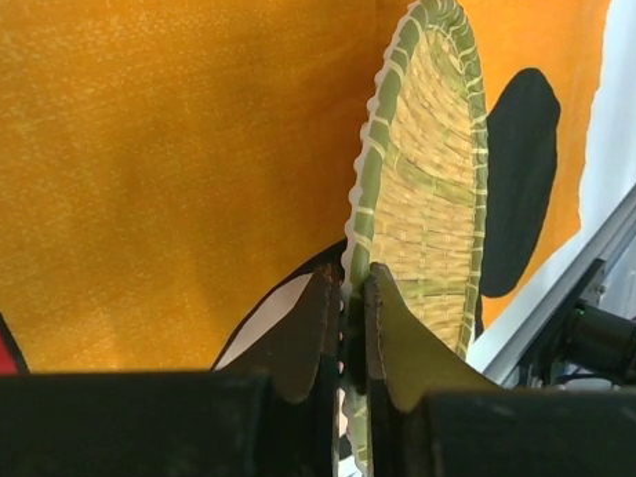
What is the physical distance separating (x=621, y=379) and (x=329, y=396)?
1.696ft

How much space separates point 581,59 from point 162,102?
33.8 cm

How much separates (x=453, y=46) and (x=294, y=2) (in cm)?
7.6

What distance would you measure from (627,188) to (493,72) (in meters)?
0.441

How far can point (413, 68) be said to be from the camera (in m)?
0.188

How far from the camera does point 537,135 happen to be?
1.138 feet

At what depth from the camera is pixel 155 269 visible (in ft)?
0.517

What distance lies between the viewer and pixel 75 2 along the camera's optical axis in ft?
0.393

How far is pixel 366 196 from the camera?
0.451ft

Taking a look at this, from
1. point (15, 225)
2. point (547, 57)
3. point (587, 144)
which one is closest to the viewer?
point (15, 225)

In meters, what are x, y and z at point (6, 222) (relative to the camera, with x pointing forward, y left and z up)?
(0.125, 0.070, 0.004)

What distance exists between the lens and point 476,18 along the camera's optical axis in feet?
0.808

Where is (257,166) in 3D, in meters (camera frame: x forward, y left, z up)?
(0.173, 0.019, 0.023)

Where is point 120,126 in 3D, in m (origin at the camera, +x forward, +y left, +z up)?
(0.137, 0.049, 0.028)

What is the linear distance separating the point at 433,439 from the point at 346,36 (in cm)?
17.4

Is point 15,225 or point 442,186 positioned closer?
point 15,225

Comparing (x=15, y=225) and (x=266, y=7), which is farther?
(x=266, y=7)

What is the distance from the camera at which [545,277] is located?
46.9 centimetres

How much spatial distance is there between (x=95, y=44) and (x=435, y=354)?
0.340 ft

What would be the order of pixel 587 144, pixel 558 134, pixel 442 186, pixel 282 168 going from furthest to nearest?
1. pixel 587 144
2. pixel 558 134
3. pixel 442 186
4. pixel 282 168

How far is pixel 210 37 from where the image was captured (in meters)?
0.147

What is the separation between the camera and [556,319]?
50.4 centimetres

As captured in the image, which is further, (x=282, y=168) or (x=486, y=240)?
(x=486, y=240)
